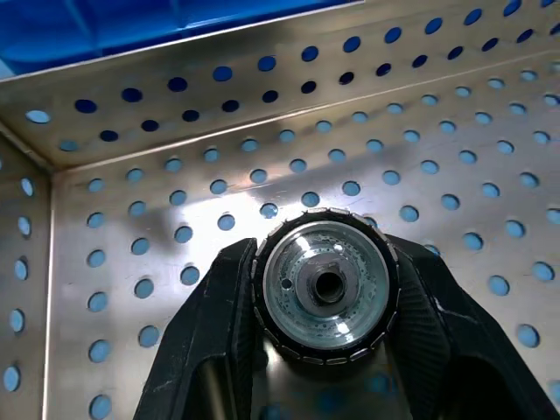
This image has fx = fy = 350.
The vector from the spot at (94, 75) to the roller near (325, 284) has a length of 9 cm.
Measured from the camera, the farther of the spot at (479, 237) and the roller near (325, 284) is the spot at (479, 237).
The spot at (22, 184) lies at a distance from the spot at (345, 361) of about 11 cm.
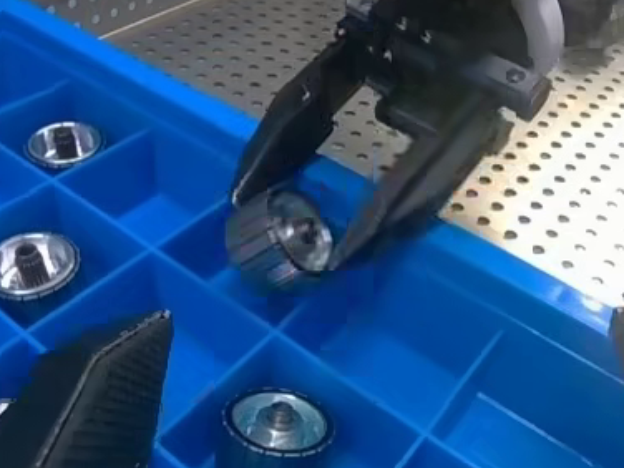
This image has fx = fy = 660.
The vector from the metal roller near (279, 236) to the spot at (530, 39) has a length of 11 cm.
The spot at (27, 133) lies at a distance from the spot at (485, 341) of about 22 cm.
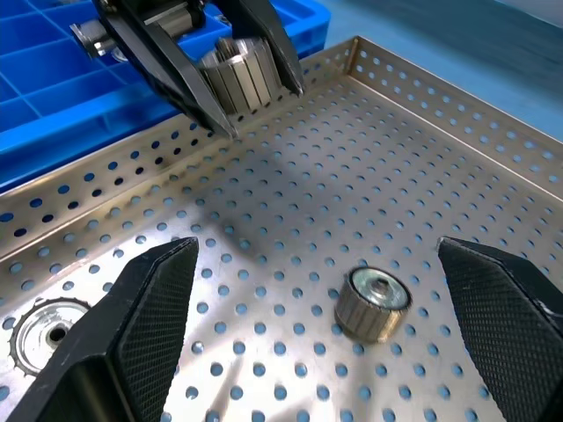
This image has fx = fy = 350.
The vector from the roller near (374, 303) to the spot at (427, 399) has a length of 6 cm.
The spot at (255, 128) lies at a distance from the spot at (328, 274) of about 14 cm.
